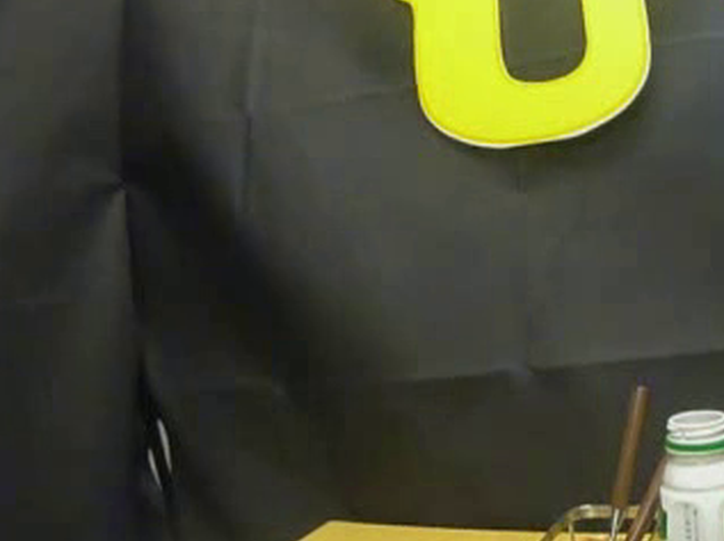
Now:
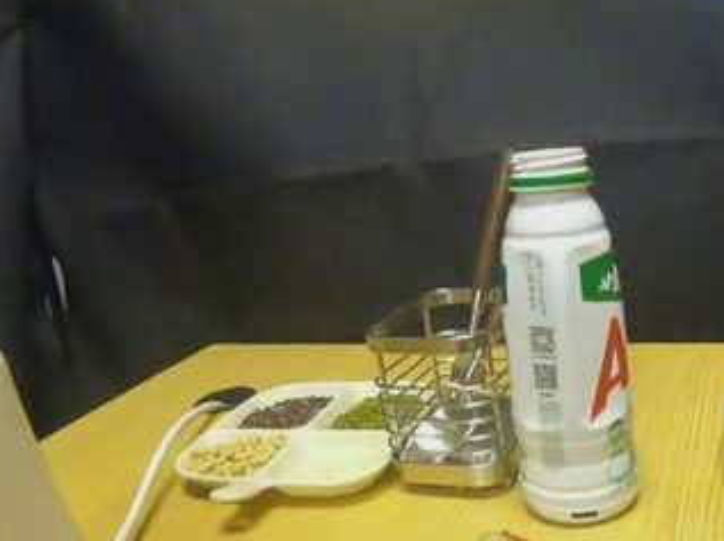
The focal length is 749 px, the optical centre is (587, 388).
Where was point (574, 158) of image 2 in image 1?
[720, 425]
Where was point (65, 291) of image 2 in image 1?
[169, 451]
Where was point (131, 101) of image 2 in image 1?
[245, 281]
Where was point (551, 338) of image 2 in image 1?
out of view
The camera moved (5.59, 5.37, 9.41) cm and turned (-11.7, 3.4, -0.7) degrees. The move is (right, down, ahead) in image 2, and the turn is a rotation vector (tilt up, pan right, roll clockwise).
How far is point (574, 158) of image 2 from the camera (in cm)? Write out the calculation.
Match in image 1: (720, 425)
Lens distortion: too large to triangulate
Estimated depth: about 32.6 cm
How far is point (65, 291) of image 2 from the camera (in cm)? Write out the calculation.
Match in image 1: (169, 451)
Lens distortion: too large to triangulate
Estimated depth: about 82.3 cm
